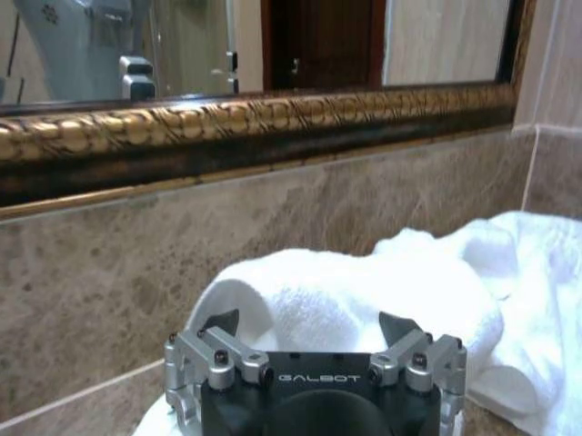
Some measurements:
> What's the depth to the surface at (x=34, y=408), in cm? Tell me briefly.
The surface at (x=34, y=408) appears at a camera distance of 22.8 cm.
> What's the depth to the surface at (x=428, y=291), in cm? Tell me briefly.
The surface at (x=428, y=291) appears at a camera distance of 20.3 cm.
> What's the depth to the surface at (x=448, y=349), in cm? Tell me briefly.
The surface at (x=448, y=349) appears at a camera distance of 13.4 cm.
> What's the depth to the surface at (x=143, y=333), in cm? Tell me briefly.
The surface at (x=143, y=333) appears at a camera distance of 25.3 cm.
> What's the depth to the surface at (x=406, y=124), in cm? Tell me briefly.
The surface at (x=406, y=124) appears at a camera distance of 33.2 cm.
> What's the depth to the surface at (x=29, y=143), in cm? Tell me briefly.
The surface at (x=29, y=143) appears at a camera distance of 18.5 cm.
